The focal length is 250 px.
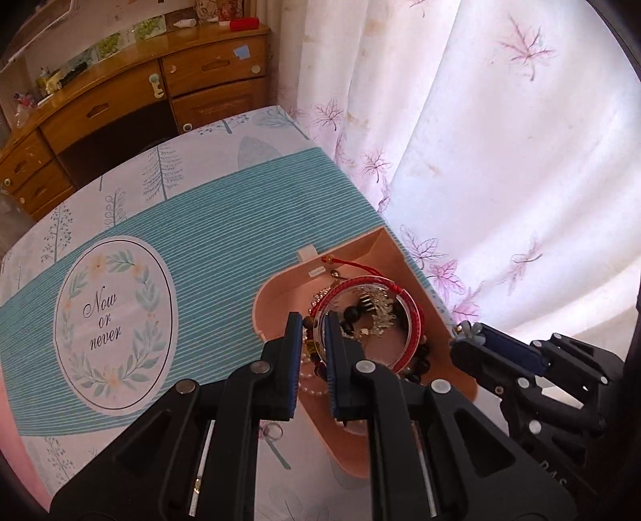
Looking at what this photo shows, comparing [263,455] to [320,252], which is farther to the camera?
[320,252]

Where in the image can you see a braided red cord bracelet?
[370,320]

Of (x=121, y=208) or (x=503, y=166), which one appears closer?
(x=503, y=166)

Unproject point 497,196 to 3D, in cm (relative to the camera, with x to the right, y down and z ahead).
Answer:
(22.9, -6.9, 24.0)

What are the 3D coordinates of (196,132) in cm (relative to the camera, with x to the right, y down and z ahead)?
(-18.8, -19.1, 32.7)

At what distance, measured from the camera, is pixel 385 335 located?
0.207 meters

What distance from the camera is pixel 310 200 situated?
0.912 feet

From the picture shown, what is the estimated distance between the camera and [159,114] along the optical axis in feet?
1.988

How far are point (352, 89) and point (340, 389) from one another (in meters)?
0.451

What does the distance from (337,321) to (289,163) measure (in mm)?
248

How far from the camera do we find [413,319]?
0.148 meters

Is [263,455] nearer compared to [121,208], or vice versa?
[263,455]

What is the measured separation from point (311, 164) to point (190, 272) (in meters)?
0.199

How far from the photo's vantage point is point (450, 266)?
409 mm

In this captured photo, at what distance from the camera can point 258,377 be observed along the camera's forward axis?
0.246 ft

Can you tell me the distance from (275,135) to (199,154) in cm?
11.5

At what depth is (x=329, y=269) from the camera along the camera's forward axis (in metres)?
0.225

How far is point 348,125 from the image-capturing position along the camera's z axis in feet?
1.390
